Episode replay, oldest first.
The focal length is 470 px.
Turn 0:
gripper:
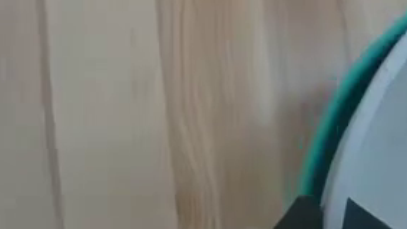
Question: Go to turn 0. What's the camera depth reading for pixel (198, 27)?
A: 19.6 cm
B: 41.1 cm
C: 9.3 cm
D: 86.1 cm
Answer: A

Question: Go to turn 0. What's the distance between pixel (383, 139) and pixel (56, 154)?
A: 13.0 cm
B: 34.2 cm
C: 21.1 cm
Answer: A

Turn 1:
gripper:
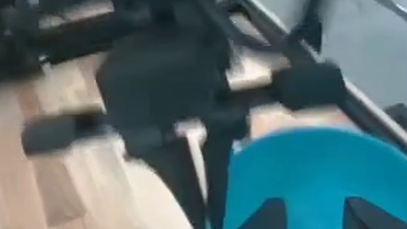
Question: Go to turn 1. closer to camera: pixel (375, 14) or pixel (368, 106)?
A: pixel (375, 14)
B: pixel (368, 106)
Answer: B

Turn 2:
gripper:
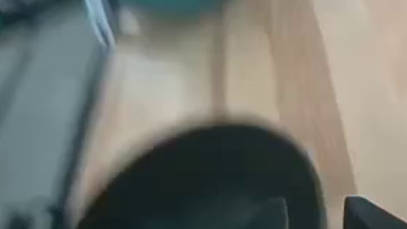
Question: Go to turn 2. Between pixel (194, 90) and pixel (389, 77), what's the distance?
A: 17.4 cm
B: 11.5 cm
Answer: A

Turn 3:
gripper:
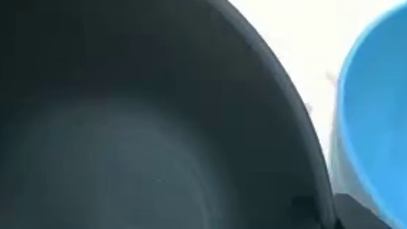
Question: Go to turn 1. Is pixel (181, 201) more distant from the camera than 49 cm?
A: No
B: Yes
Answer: A

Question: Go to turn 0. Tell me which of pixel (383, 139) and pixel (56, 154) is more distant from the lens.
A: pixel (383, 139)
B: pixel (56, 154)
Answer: B

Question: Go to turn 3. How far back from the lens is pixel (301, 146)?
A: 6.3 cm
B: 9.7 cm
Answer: B

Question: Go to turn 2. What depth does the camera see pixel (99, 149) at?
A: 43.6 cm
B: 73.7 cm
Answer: A

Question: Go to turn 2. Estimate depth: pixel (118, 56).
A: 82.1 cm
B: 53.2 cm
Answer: B

